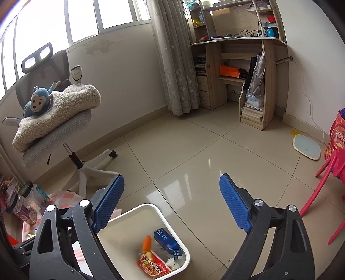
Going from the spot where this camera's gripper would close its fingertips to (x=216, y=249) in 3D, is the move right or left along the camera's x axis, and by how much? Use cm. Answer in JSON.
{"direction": "right", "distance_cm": 17.8}

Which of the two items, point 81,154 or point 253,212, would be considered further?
point 81,154

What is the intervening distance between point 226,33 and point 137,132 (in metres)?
1.45

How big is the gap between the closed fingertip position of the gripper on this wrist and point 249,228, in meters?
0.09

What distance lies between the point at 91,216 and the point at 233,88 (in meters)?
1.64

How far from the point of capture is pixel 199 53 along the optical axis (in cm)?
113.8

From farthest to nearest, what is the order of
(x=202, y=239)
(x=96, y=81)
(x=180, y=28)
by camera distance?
(x=96, y=81)
(x=180, y=28)
(x=202, y=239)

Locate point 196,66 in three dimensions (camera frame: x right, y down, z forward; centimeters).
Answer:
(23.6, -73.6, 115.1)

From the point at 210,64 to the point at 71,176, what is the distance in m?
1.71

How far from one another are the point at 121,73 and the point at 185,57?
0.62 metres

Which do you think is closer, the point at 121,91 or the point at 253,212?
the point at 253,212

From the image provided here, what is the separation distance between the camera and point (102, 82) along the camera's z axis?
1027mm

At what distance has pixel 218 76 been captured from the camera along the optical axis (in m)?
1.21

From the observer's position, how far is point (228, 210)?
51.7 cm

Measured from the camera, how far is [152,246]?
41.5 centimetres

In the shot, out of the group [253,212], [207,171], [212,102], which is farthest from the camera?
[212,102]

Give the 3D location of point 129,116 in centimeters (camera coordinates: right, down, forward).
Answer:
(-44.6, -25.0, 131.2)

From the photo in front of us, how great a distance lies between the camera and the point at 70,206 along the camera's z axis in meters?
0.38

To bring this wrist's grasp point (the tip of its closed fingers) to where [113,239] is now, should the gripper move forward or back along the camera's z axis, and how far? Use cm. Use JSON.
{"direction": "forward", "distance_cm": 18.7}

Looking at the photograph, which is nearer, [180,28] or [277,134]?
[277,134]

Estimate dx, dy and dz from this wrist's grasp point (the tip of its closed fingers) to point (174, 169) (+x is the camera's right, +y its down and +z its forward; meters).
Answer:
(0.008, 0.141, 0.671)

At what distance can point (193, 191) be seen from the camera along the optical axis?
25.51 inches

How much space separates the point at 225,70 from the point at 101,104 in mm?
1252

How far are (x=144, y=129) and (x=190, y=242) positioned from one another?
1097 millimetres

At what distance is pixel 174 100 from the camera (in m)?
1.20

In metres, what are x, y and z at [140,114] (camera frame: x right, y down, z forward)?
(-0.340, -0.275, 1.366)

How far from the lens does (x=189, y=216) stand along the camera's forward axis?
0.54 meters
